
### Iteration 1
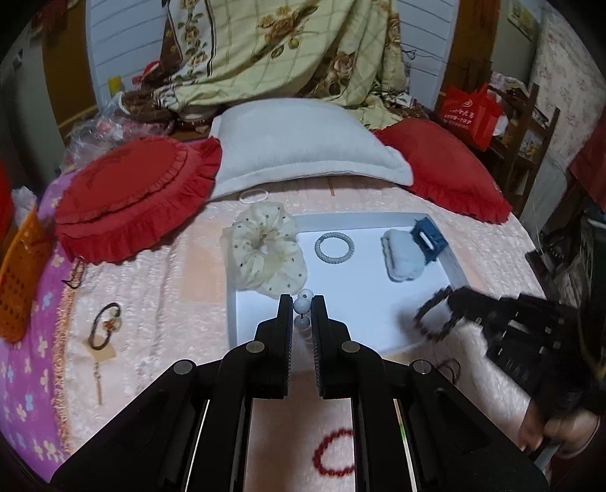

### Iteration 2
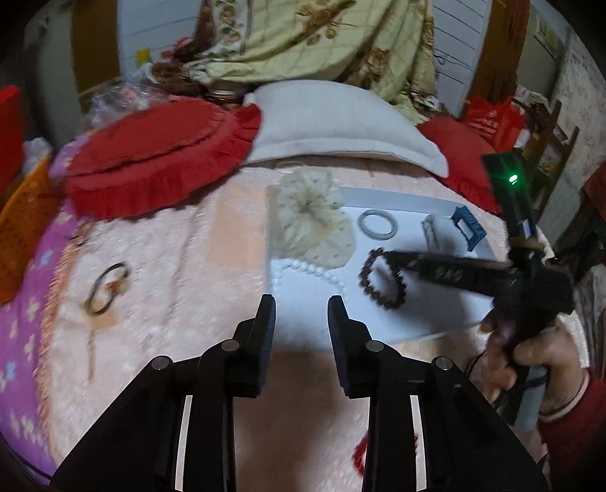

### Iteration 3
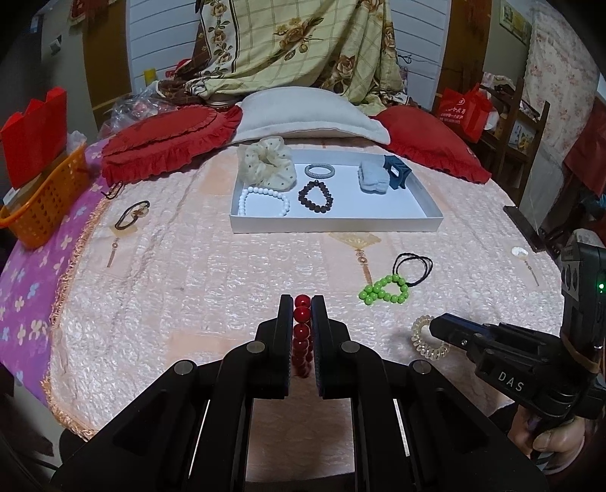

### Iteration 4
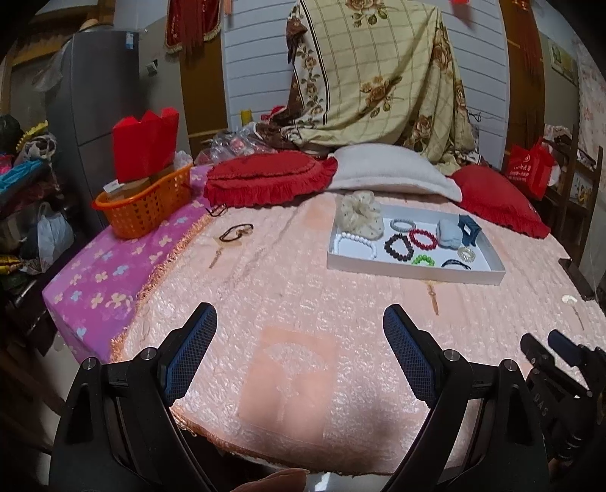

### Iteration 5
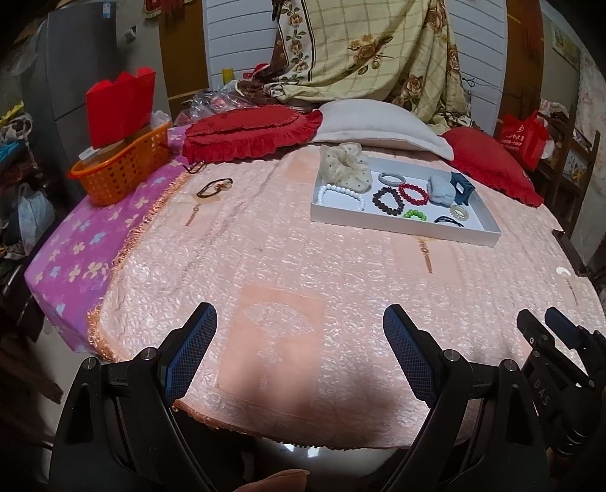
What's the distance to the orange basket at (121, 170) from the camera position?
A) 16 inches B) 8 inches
A
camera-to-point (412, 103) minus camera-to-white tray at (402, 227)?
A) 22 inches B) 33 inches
A
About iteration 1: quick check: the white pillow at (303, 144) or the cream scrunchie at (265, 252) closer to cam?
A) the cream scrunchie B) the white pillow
A
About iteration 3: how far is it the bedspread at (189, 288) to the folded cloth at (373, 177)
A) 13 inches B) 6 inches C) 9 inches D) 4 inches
A
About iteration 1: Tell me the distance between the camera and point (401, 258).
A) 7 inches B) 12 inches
B
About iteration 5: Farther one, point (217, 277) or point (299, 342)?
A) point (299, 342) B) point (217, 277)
B
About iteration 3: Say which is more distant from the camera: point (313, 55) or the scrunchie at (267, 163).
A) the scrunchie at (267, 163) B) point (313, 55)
B
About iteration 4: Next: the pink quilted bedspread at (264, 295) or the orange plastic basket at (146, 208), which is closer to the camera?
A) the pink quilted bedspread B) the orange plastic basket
A
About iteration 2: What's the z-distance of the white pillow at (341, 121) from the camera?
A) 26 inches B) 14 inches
B
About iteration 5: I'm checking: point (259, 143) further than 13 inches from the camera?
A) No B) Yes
B
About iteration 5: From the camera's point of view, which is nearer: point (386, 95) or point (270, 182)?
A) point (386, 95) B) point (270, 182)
B
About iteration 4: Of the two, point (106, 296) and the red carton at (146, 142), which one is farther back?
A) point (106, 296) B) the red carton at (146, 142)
B
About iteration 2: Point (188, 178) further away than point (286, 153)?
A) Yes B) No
B
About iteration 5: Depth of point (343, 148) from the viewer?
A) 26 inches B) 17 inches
B
